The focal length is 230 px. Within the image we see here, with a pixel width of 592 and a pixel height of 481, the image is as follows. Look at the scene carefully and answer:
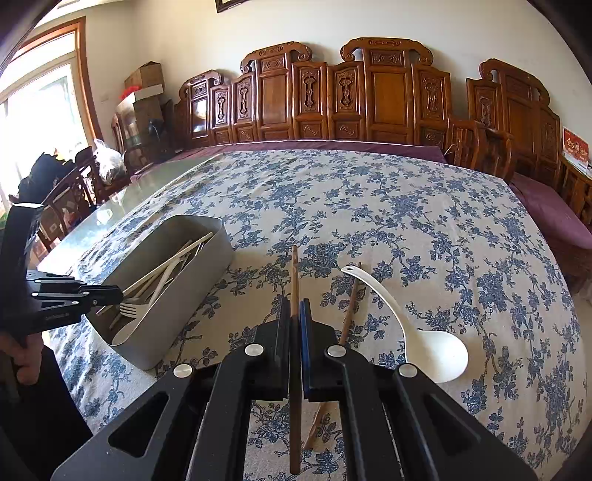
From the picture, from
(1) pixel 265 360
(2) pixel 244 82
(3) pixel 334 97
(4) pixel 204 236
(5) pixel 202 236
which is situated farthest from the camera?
(2) pixel 244 82

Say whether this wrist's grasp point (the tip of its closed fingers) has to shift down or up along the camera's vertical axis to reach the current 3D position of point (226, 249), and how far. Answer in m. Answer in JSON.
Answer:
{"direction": "up", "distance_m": 0.037}

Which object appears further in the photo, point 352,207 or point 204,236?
point 352,207

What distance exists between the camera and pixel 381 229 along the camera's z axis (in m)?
0.315

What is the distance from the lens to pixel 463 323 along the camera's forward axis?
0.587 feet

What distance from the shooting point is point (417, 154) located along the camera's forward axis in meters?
0.877

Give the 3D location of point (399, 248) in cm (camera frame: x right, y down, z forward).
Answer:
(13.8, -0.2, 27.9)

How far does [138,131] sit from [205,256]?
198.3 cm

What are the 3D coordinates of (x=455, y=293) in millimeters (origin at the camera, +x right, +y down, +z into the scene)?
(183, 49, 209)

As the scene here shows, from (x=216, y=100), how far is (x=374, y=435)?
190.0 centimetres

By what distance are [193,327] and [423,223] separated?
1.140ft

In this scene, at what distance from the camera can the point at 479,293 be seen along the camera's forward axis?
0.656 ft

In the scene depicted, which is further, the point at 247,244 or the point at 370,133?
the point at 370,133

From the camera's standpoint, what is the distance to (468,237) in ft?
0.901

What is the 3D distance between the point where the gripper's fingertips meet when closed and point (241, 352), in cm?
5.7

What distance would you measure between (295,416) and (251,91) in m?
1.667

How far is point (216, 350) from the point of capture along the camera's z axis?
201mm

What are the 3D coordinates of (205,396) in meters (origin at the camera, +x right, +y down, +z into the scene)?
(-0.032, 0.053, 0.065)

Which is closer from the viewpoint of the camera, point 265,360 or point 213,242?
point 265,360

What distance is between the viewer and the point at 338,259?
27.9cm

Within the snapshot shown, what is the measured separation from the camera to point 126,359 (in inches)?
6.40

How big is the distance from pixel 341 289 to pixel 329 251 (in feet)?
0.214

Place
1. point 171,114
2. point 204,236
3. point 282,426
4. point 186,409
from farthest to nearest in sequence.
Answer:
point 171,114
point 204,236
point 282,426
point 186,409

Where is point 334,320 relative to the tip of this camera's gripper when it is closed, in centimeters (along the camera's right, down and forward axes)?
(3.8, 3.3, 8.4)

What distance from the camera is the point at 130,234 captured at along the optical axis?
0.406 metres

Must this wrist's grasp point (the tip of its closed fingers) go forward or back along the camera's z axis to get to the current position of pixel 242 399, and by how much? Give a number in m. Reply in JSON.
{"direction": "back", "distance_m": 0.074}

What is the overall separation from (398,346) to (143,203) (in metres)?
0.690
